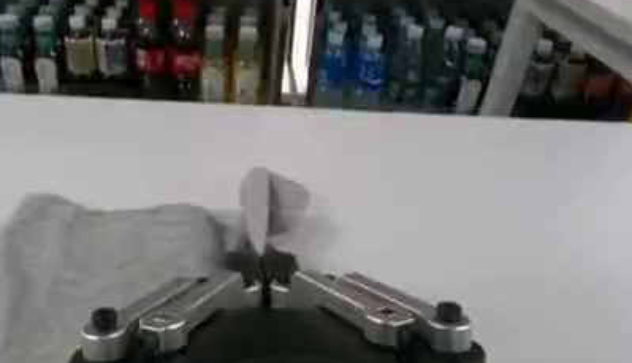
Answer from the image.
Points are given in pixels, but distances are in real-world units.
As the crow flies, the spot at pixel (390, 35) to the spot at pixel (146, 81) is 525mm.
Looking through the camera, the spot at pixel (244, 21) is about 1054mm away.
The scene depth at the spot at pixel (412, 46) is 1117mm.
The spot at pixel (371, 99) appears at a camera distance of 1134mm.
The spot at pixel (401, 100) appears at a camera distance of 1156mm.
